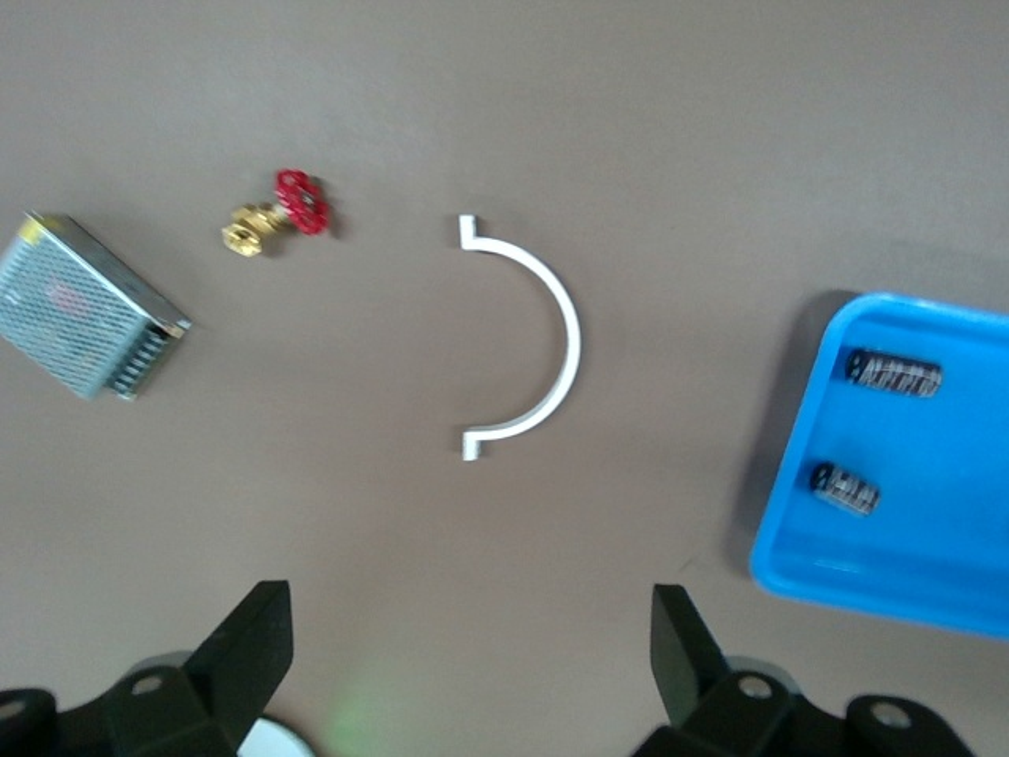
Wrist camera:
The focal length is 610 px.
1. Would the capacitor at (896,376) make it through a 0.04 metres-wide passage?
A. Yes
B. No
A
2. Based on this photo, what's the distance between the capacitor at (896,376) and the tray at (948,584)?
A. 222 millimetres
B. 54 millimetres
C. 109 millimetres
A
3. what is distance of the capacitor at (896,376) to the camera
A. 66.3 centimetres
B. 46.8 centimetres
B
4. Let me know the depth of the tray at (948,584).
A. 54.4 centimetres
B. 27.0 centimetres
A
